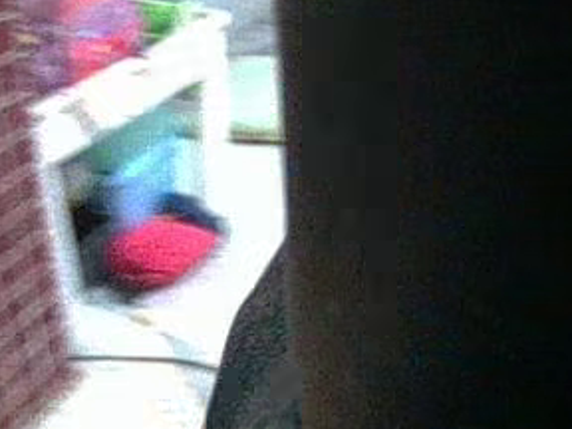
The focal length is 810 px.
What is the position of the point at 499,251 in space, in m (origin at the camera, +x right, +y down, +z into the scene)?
(0.014, 0.003, 0.054)

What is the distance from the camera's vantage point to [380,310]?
0.060 metres

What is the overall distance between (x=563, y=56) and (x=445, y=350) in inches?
0.91

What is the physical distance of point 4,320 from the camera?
3.574 feet

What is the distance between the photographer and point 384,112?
5.3cm

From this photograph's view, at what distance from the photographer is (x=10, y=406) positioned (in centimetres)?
113.9

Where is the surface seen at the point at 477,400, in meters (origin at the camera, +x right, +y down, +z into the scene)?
(0.014, 0.014, 0.060)

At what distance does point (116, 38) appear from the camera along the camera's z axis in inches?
47.87

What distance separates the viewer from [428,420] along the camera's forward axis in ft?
0.202

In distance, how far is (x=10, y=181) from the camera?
103.2 centimetres

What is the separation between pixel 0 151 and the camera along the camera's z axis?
1006 mm

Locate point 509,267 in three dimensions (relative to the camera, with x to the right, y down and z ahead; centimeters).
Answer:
(1.5, 0.4, 5.5)

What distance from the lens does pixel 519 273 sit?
0.055 m
